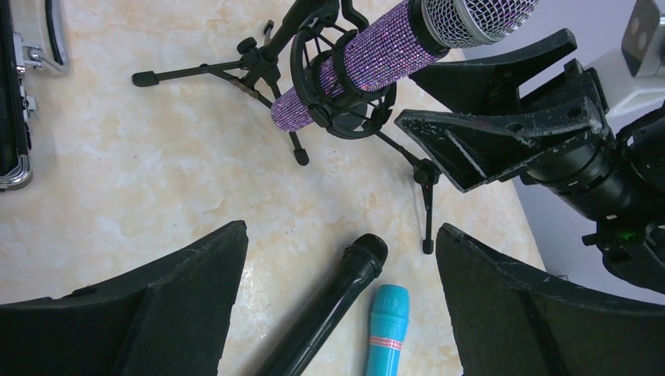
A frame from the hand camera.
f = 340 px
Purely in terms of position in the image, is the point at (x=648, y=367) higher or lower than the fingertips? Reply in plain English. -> The point at (x=648, y=367) is lower in the image.
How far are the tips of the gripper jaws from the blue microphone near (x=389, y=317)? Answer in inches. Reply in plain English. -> Right now, the blue microphone near (x=389, y=317) is 11 inches from the gripper tips.
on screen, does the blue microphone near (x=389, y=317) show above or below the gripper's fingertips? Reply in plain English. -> In the picture, the blue microphone near (x=389, y=317) is below the gripper's fingertips.
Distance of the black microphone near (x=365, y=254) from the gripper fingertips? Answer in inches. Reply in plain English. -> The black microphone near (x=365, y=254) sits 10 inches from the gripper's fingertips.
